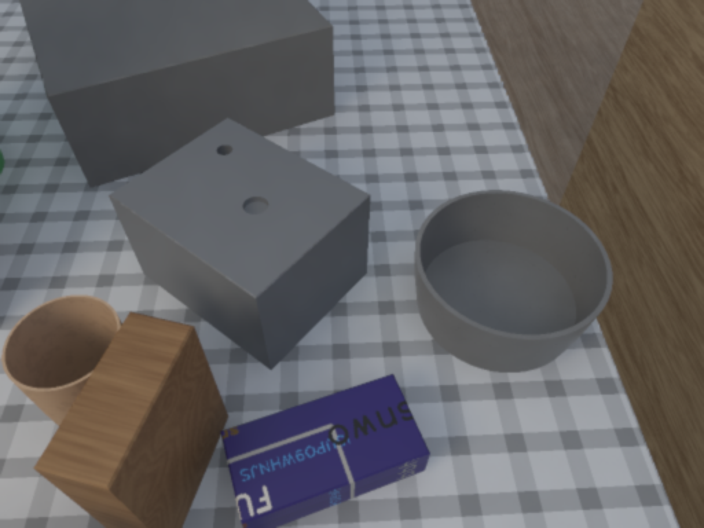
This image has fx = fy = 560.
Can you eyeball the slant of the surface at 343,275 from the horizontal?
About 90°
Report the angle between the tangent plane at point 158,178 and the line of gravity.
About 90°
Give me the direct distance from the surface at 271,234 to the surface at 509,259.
About 0.136 m
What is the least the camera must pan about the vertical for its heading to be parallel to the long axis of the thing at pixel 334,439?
About 69°
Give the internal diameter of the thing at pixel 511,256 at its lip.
About 0.086 m
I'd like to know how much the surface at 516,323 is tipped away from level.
About 0°
